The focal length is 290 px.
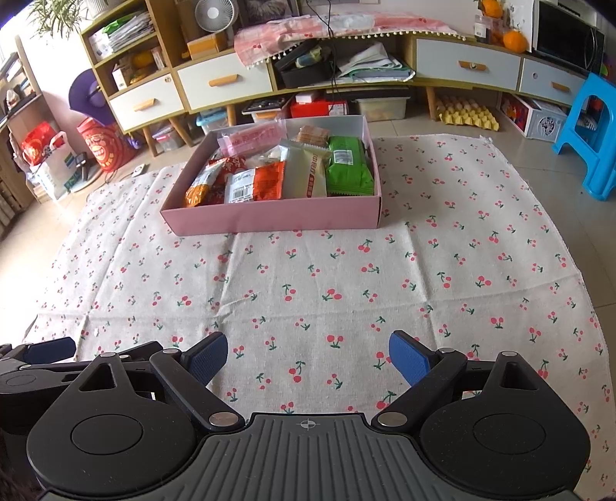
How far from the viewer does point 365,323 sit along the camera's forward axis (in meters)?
0.242

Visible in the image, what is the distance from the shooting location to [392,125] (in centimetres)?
103.1

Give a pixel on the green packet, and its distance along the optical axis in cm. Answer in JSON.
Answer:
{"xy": [349, 166], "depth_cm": 30.4}

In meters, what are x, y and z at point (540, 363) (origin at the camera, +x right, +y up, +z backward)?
(0.206, -0.087, -0.184)

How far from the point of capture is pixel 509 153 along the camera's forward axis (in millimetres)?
871

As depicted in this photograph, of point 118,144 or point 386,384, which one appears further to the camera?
point 118,144

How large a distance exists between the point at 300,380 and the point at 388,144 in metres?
0.354

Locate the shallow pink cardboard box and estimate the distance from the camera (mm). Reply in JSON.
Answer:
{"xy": [270, 222], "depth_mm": 307}

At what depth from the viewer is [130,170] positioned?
1.192 metres

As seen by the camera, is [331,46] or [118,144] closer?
[331,46]

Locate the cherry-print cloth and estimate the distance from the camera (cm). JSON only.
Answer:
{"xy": [308, 293], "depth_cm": 26.8}

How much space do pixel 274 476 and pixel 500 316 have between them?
0.255 meters

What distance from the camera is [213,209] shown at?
11.63 inches

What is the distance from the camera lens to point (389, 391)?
0.665 feet

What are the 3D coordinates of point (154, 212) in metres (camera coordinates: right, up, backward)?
(-0.230, 0.080, -0.382)

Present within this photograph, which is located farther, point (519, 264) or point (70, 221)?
point (70, 221)

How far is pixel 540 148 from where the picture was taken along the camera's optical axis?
2.879ft

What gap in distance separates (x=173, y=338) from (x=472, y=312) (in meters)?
0.284

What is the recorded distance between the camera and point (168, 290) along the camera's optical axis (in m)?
0.290

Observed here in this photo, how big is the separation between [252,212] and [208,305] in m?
0.107
